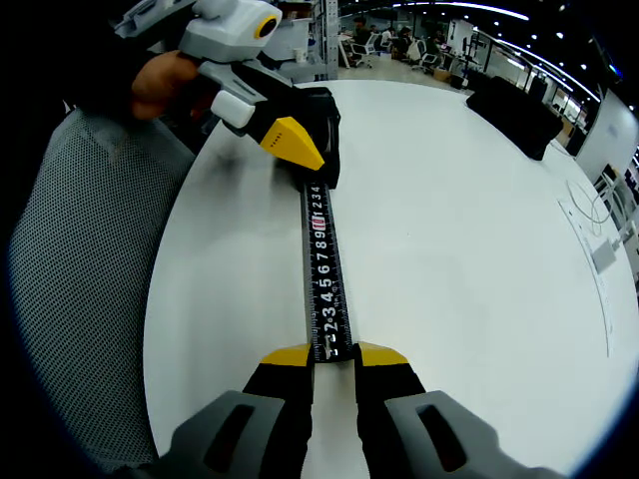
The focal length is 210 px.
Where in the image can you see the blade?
(321, 269)

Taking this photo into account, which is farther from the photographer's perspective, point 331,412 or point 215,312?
point 215,312

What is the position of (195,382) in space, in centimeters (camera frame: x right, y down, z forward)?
(-9.7, 10.1, 10.7)

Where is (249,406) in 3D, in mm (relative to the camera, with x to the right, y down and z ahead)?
(-26, 53, 51)

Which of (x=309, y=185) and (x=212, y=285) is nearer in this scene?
(x=212, y=285)

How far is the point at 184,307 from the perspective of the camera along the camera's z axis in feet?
0.45

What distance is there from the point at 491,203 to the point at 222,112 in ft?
0.91

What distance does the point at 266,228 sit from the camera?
17.5 centimetres

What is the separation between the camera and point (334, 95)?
342mm

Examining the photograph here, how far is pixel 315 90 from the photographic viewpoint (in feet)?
0.48

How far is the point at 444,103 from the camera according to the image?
34.7 centimetres

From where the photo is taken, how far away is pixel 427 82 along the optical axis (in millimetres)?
2621

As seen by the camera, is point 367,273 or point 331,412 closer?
point 331,412

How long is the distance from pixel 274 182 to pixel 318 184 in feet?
0.18

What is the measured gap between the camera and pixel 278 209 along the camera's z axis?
0.19m

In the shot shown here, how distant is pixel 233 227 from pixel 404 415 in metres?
0.18

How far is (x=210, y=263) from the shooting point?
159 mm

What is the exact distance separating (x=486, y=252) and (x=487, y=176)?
0.425 ft
